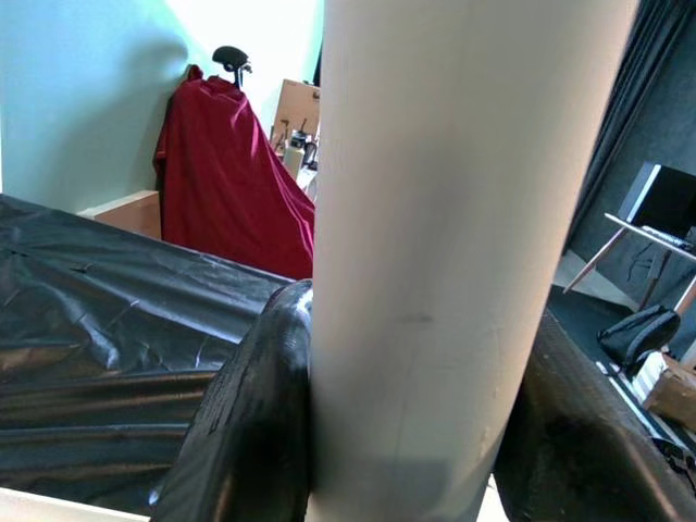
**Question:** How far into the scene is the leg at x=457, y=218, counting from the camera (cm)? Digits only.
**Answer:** 5.6

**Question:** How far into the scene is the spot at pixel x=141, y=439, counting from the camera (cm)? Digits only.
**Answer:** 36.0

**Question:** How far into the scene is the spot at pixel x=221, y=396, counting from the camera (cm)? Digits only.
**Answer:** 5.9

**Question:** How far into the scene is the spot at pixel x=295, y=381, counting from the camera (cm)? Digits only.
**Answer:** 6.1

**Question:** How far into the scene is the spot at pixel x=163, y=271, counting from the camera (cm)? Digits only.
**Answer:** 65.0

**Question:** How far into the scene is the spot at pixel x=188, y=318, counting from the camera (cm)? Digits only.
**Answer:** 55.3

